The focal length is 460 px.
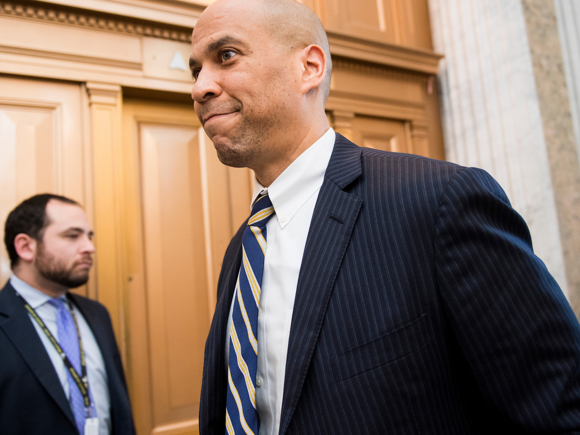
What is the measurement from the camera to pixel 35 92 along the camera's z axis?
7.99ft

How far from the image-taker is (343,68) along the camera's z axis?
3.36m

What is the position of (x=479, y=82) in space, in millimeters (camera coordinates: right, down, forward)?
(1422, -1015, 3402)

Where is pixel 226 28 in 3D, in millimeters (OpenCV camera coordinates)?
(-154, -463, 1103)

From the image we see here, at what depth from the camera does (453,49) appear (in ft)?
11.8

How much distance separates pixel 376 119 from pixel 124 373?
8.23 ft

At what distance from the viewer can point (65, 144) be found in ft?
8.12

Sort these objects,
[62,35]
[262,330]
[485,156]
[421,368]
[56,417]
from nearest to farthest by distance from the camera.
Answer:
[421,368]
[262,330]
[56,417]
[62,35]
[485,156]

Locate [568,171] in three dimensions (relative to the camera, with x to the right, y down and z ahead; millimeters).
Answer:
(1851, -308, 3028)

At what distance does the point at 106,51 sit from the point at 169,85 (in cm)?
39

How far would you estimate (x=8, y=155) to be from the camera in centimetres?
234

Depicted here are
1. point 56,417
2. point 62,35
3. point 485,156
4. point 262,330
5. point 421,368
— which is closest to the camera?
point 421,368

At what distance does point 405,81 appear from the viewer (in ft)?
12.1

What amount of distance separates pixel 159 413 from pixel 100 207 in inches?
47.1

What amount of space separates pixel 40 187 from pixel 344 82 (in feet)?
7.01

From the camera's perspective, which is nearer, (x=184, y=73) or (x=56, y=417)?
(x=56, y=417)

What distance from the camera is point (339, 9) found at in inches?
132

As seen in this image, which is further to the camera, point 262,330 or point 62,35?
point 62,35

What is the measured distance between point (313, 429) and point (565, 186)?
2.85 metres

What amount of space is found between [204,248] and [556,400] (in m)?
2.30

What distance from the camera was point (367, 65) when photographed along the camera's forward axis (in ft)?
11.4

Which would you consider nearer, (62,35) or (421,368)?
(421,368)

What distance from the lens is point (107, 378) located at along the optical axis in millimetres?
2276
